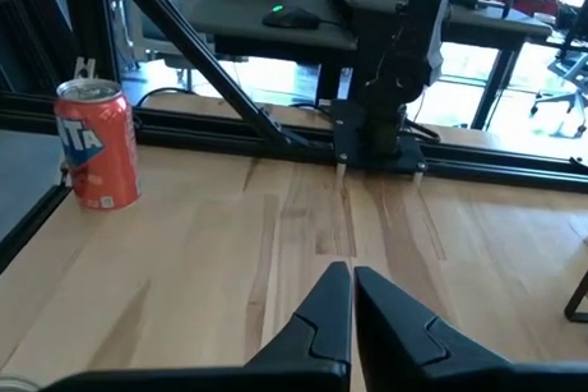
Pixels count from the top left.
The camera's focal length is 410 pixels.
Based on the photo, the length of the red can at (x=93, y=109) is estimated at 13 centimetres.
